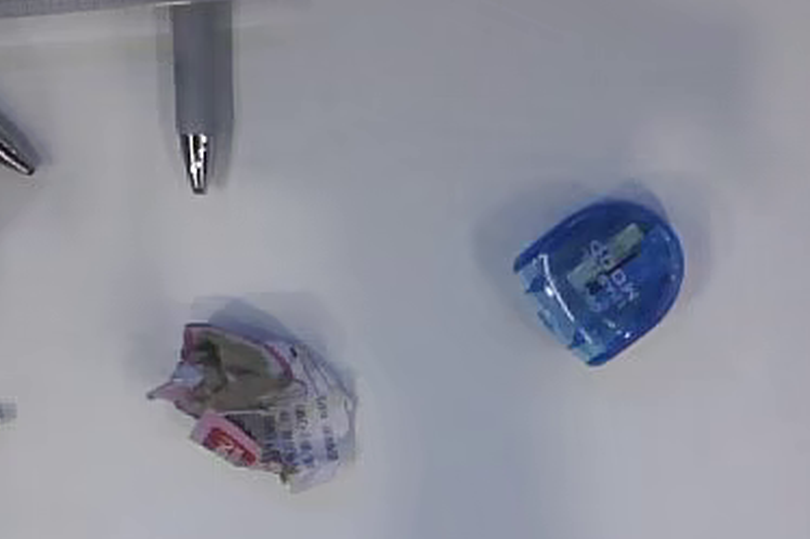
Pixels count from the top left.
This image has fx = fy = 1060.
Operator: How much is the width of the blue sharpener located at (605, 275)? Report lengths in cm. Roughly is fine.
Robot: 4 cm.
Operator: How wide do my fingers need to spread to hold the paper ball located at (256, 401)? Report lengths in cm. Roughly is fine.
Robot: 4 cm.
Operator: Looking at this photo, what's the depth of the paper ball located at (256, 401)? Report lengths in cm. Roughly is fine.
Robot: 29 cm.
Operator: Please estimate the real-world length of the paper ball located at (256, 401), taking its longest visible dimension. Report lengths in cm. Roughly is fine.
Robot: 6 cm.
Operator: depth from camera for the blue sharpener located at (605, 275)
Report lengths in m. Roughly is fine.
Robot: 0.27 m.
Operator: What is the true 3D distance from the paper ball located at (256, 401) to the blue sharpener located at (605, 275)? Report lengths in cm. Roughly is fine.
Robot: 10 cm.
